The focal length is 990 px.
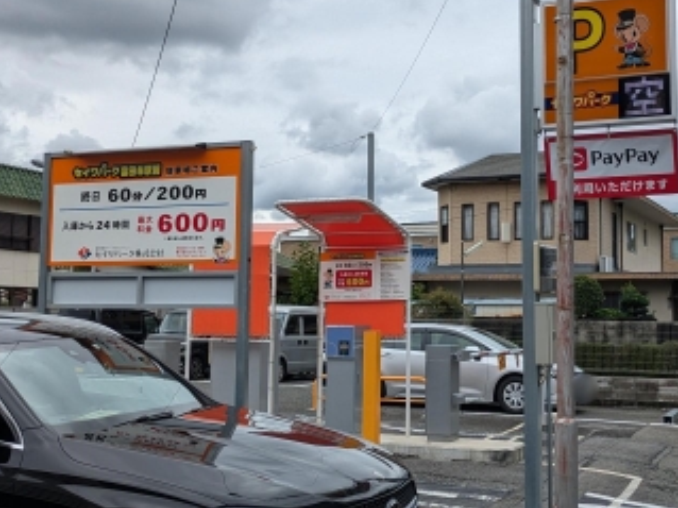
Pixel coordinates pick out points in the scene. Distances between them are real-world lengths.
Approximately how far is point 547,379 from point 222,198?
3251mm

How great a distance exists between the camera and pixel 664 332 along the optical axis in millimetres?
20153

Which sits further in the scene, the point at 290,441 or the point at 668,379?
the point at 668,379

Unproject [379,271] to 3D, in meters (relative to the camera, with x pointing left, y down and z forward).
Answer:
(-0.48, 0.20, 11.52)

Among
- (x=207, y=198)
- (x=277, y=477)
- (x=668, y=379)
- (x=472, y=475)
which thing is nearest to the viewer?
(x=277, y=477)

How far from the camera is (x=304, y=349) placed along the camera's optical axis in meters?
23.1

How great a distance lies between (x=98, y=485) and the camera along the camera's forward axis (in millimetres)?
4078

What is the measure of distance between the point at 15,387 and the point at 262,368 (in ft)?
22.2

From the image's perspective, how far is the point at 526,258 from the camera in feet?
20.5

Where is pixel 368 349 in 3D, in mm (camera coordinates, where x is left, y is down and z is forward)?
(-325, 1023, 10621)

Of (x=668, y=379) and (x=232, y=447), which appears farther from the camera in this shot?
(x=668, y=379)

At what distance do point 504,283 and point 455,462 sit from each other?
927 inches

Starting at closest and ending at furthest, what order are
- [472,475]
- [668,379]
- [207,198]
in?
[207,198] < [472,475] < [668,379]

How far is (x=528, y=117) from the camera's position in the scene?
6461mm

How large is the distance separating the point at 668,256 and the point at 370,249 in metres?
36.3

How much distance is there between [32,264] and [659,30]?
118 feet

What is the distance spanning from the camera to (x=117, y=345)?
581 cm

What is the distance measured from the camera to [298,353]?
23.0m

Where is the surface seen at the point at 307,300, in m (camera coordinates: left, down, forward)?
(0.95, 1.42, 30.18)

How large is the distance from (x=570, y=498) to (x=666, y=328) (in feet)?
54.2

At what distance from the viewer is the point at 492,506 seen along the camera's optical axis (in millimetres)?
8547

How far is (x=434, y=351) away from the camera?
1100 centimetres

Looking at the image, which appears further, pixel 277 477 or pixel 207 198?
pixel 207 198
